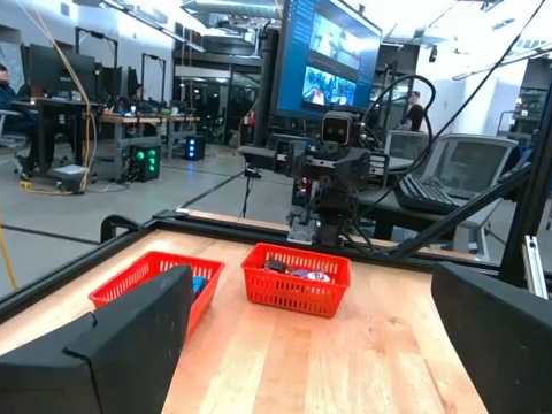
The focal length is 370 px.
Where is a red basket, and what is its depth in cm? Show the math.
Pixel: (290, 292)
Edge pixels: (244, 271), (346, 289)
Span in the image = √((346 − 244)² + (289 − 271)²) = 104 px
True span ≈ 14.2 cm
Depth = focal length × true span ÷ span in the image = 370 × 14.2 ÷ 104 = 50.5 cm
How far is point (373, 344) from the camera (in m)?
0.472
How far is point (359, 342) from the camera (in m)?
0.474
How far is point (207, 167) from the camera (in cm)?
541.3
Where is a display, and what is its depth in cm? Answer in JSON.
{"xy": [328, 35], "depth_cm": 122.1}
